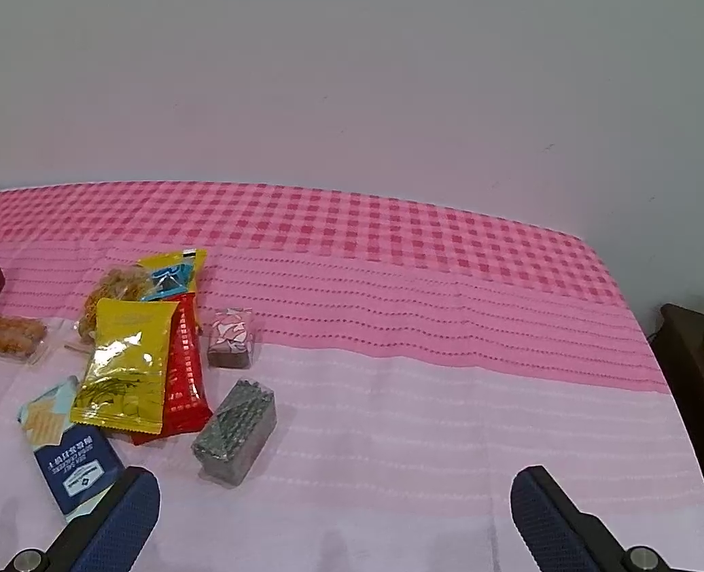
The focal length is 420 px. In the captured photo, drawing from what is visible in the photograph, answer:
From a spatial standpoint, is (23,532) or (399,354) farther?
(399,354)

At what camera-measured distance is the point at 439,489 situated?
0.250 meters

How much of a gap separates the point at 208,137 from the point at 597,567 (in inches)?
23.29

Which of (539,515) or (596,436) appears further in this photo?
(596,436)

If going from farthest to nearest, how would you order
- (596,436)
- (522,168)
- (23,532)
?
(522,168), (596,436), (23,532)

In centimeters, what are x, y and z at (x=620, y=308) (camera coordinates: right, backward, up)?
(33.5, -44.8, -1.5)

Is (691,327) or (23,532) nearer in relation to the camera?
(23,532)

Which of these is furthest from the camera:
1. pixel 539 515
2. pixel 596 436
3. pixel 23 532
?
pixel 596 436

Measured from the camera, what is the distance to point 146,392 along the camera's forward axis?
0.249m

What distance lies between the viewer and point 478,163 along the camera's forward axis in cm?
53.3

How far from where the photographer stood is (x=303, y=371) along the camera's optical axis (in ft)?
1.041

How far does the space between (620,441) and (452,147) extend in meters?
0.401

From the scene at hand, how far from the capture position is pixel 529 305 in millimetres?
420

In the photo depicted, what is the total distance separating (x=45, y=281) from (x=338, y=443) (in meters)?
0.365

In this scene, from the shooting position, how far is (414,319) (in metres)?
0.380

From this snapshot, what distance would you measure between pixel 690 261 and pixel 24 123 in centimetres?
114.2

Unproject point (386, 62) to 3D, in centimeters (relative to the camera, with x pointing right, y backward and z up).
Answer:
(4.4, -46.5, 27.7)

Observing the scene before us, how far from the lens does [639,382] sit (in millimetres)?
352

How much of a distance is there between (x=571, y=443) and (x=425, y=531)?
147 mm

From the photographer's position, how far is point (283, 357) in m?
0.327

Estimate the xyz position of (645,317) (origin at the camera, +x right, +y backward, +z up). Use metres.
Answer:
(0.546, -0.644, -0.037)

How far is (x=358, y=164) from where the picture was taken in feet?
1.795

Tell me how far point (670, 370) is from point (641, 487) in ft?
1.462
